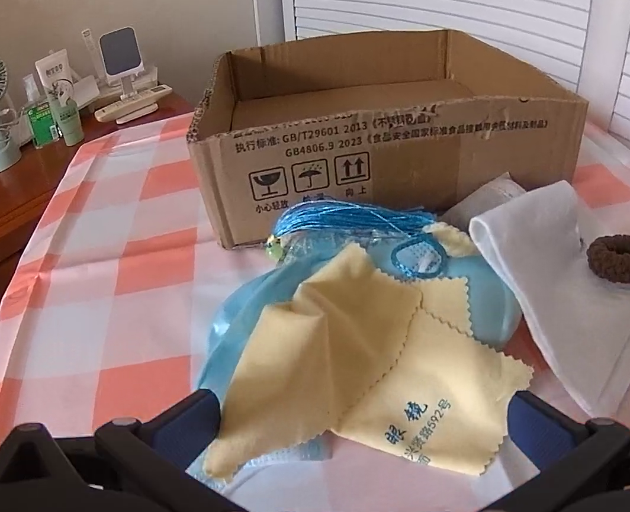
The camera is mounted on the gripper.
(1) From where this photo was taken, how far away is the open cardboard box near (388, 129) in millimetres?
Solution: 235
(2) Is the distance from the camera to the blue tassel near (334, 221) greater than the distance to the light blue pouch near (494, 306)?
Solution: yes
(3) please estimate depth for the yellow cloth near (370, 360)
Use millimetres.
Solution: 182
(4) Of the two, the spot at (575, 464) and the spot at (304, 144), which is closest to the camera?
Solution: spot at (575, 464)
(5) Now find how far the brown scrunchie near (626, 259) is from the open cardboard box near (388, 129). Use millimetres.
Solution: 148
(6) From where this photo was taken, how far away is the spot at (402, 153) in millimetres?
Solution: 247
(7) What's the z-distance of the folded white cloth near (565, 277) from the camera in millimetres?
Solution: 201
